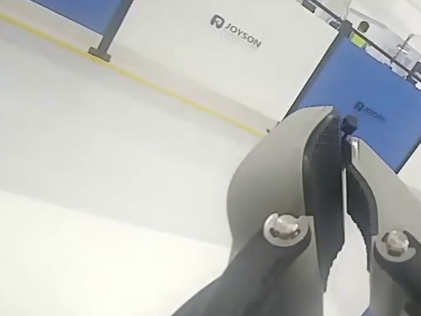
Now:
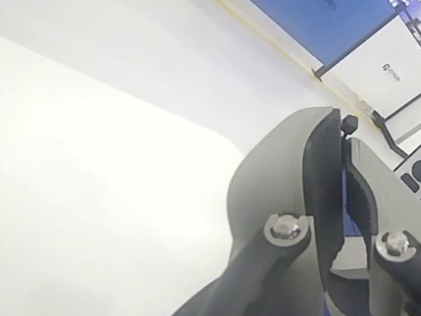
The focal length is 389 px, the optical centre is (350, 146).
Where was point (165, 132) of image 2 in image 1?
hidden
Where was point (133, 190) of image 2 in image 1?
out of view
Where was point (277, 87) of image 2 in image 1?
hidden
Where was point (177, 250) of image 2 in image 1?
out of view
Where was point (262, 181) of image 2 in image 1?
moved
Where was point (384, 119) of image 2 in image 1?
out of view
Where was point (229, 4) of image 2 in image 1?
hidden
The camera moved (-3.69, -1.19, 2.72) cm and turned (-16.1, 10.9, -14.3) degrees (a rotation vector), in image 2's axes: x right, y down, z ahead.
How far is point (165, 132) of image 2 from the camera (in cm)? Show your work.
In image 1: hidden, so can't triangulate
Estimated depth ≈ 57.0 cm
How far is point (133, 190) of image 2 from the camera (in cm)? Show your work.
In image 1: out of view, so can't triangulate
Estimated depth ≈ 46.5 cm
